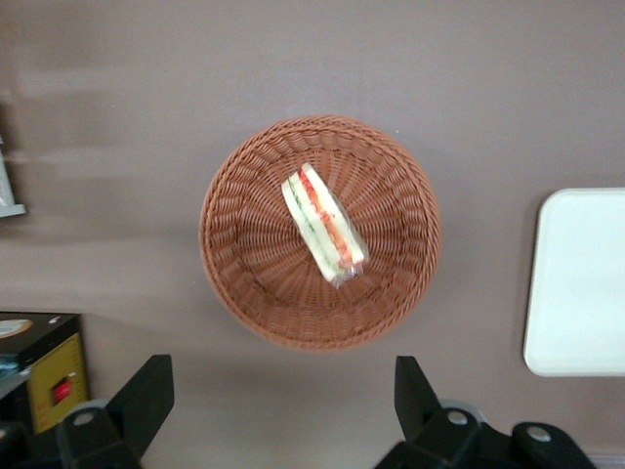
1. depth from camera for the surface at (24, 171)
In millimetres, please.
508 mm
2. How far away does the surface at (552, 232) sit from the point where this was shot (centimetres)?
50.6 cm
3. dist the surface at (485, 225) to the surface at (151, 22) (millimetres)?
500 mm
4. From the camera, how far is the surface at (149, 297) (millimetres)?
542 mm
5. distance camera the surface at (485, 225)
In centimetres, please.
50.9 cm
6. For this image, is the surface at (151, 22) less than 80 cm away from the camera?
yes
